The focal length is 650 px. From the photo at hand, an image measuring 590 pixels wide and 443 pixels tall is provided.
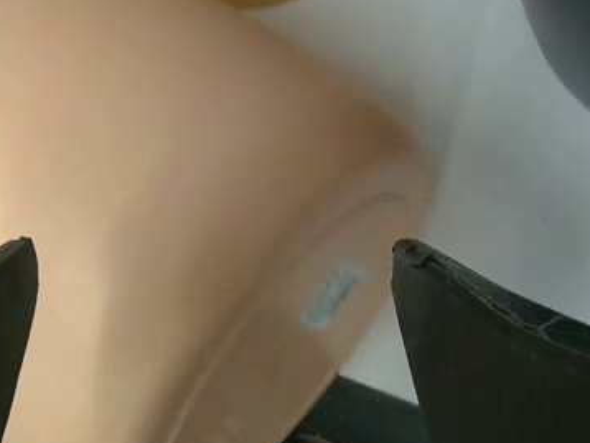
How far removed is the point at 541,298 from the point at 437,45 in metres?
0.145

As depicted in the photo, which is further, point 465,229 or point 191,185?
point 465,229

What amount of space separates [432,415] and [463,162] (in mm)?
238

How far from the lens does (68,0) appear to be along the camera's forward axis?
22.3 centimetres

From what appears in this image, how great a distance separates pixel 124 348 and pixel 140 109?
0.240ft

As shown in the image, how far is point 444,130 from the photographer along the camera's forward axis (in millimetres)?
355

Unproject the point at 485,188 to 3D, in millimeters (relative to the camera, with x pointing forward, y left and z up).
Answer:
(342, -96, 17)

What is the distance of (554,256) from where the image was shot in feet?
1.067

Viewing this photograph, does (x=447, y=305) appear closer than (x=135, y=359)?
Yes

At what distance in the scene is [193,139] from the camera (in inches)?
7.55

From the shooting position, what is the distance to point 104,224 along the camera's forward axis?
0.591 ft

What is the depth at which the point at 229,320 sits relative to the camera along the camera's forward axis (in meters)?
0.184

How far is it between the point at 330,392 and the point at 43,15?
249 millimetres

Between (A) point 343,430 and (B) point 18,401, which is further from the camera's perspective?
(A) point 343,430

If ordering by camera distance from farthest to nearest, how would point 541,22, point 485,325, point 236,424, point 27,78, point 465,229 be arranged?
point 465,229, point 541,22, point 236,424, point 27,78, point 485,325

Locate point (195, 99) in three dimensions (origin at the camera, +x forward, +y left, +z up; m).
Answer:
(0.200, 0.032, 0.039)

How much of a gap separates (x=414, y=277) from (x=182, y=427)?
0.317ft

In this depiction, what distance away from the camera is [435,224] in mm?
350

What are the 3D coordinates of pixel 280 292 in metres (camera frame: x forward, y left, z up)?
(0.198, 0.005, -0.021)

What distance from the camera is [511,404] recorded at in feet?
0.316

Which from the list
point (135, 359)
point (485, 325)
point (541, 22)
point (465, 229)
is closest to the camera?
point (485, 325)

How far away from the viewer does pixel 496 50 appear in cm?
35.0

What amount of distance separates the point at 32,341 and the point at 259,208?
77mm
